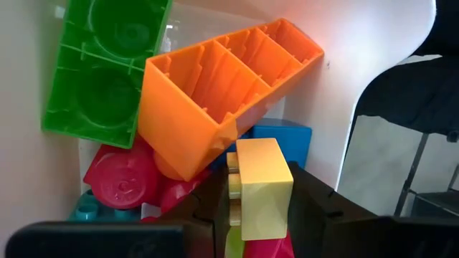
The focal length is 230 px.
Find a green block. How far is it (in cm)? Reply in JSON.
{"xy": [90, 47], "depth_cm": 8.6}
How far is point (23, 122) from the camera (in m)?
0.114
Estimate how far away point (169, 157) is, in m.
0.084
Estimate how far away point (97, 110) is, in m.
0.092
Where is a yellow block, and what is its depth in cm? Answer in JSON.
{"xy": [267, 178], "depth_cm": 8.2}
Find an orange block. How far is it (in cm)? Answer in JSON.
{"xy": [216, 82], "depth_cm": 8.5}
